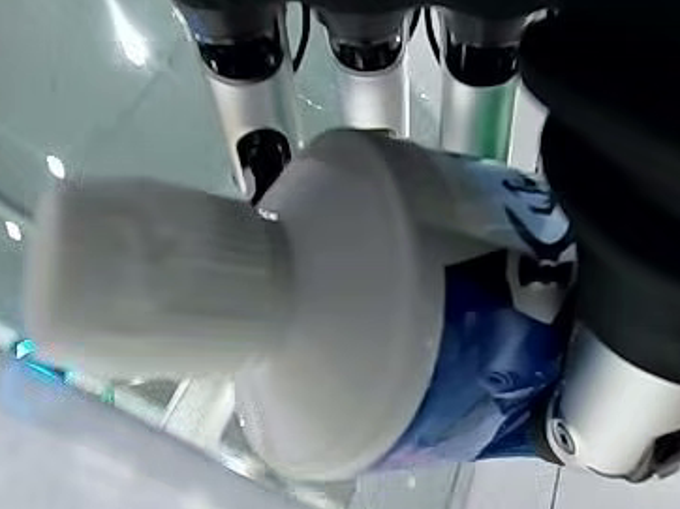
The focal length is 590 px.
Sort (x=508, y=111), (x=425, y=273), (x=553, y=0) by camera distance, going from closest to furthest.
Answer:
(x=553, y=0), (x=425, y=273), (x=508, y=111)

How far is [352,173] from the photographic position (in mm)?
86

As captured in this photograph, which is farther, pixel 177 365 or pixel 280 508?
pixel 280 508

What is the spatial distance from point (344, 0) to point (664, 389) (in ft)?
0.218

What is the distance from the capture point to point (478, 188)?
0.283 feet

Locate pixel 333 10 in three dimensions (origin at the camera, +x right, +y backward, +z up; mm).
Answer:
(0, -83, 32)

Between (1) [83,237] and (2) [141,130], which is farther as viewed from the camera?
(2) [141,130]

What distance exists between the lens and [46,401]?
1.752ft

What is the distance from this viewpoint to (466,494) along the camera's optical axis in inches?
29.89

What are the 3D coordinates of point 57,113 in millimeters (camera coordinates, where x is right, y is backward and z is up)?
(-246, -601, 122)

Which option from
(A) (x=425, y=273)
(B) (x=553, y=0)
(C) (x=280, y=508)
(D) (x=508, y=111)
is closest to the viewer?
(B) (x=553, y=0)

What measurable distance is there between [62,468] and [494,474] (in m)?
0.545

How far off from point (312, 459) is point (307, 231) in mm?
33

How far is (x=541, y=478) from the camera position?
33.91 inches

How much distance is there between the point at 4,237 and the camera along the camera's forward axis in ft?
1.798

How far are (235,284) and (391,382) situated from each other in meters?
0.024

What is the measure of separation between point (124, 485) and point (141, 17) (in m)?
0.461

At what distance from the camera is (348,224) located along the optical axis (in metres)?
0.084

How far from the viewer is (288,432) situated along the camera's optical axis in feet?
0.280

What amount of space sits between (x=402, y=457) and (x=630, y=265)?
4.6 centimetres

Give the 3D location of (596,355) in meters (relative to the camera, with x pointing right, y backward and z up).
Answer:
(0.036, -0.076, -0.014)

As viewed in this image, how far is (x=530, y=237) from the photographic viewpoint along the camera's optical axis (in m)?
0.083
